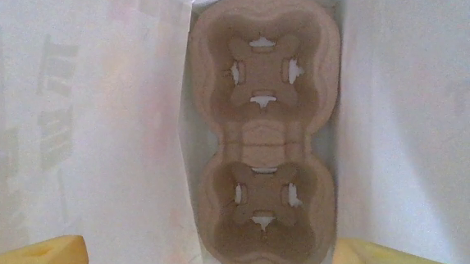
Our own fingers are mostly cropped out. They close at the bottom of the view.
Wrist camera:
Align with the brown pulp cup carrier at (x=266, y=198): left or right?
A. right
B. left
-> A
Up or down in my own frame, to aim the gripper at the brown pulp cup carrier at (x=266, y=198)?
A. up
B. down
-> B
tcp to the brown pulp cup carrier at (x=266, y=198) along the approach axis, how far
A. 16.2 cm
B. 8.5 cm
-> A
